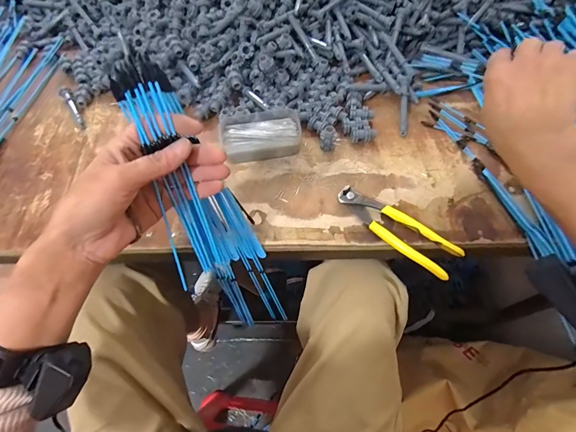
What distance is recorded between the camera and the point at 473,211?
1.493 feet

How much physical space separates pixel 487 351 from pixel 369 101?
2.026 ft

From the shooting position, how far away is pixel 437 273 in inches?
15.63

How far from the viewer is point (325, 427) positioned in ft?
1.408

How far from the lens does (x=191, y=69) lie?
1.775 feet

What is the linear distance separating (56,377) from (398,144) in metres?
0.496

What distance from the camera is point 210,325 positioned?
2.924ft

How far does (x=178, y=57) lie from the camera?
1.781 feet

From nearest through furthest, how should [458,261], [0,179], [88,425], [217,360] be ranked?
[88,425]
[0,179]
[458,261]
[217,360]

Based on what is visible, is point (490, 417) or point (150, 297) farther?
point (490, 417)

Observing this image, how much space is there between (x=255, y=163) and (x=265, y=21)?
259mm

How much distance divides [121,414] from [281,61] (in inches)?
22.88

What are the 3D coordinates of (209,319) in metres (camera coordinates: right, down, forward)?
(-0.212, 0.279, 0.886)

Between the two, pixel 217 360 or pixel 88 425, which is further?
pixel 217 360

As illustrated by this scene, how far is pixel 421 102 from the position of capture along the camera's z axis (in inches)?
21.88

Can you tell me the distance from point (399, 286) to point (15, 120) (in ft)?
2.225

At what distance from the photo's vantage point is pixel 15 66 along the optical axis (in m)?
0.610

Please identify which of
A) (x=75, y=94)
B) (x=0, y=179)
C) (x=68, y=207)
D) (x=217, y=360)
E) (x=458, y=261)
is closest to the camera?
(x=68, y=207)

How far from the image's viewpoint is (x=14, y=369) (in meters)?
0.256

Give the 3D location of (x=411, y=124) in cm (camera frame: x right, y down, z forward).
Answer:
(19.4, -14.5, 53.1)

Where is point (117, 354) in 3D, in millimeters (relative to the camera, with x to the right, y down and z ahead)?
(-237, 192, 450)

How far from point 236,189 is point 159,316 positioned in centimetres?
24.0

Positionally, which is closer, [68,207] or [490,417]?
[68,207]
